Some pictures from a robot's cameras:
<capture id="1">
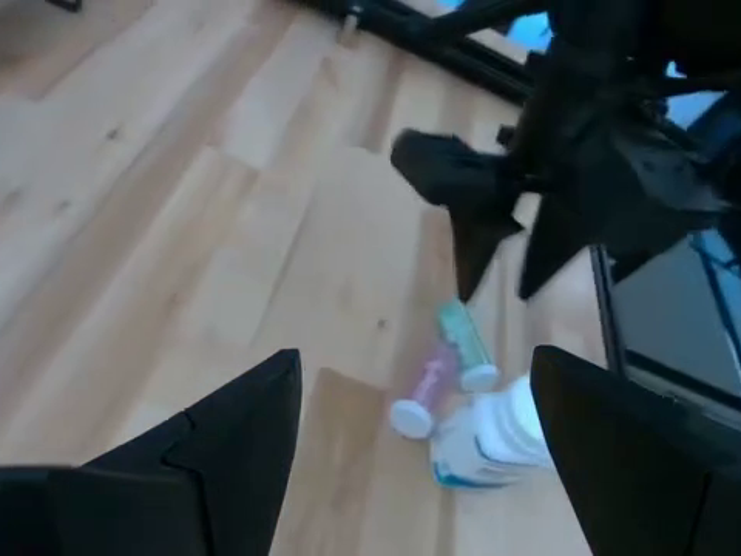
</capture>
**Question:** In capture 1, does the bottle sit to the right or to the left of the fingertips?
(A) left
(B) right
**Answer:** B

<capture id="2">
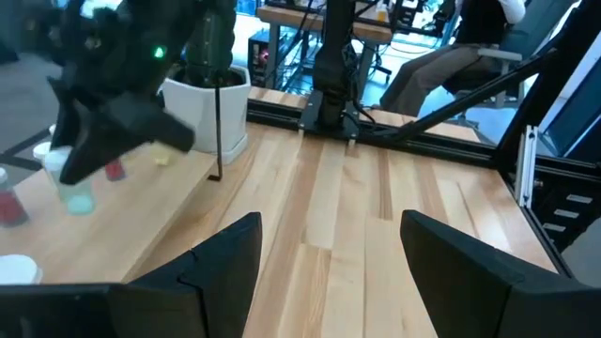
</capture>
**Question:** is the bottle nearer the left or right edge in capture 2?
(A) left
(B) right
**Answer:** A

